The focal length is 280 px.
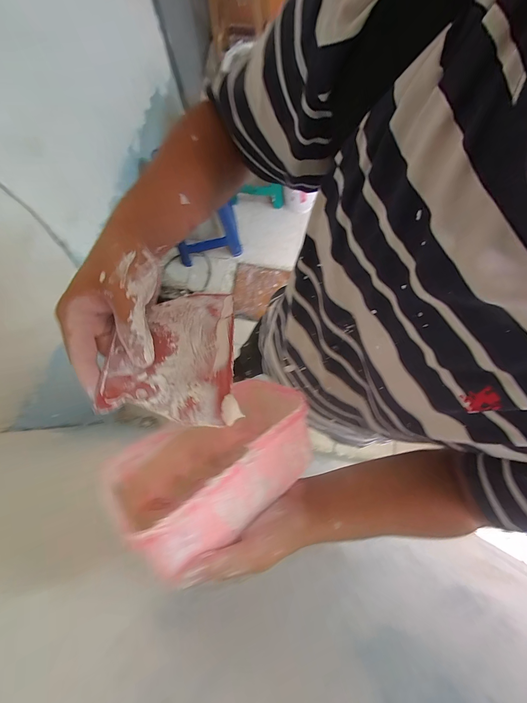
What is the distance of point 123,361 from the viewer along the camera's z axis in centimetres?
23.7

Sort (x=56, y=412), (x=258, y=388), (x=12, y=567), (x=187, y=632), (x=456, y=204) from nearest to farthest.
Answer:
(x=456, y=204), (x=187, y=632), (x=258, y=388), (x=12, y=567), (x=56, y=412)

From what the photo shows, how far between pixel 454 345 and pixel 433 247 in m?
0.068

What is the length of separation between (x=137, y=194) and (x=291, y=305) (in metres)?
0.201

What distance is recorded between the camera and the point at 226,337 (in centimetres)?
25.5

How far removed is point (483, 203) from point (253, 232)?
1551mm

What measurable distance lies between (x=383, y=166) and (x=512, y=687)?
39.4cm

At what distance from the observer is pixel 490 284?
0.159 m

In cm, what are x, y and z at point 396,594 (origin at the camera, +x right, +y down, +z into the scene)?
(15.0, 27.3, 31.8)

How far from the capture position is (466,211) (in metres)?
0.157

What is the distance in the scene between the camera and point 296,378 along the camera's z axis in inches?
16.18

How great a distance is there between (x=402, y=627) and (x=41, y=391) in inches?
43.16

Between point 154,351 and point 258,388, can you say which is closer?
point 154,351

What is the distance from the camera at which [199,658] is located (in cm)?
20.2

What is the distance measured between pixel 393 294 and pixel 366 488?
216 millimetres

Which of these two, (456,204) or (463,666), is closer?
(456,204)

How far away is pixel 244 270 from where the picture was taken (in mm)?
1623

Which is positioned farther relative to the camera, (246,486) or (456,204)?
(246,486)

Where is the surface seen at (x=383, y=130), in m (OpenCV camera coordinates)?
(0.077, -0.142, 0.181)

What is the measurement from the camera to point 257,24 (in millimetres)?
1805

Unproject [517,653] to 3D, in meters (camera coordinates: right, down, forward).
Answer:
(0.229, 0.272, 0.255)

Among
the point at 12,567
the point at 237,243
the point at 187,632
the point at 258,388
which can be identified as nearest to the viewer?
the point at 187,632

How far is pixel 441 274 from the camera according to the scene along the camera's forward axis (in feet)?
0.580
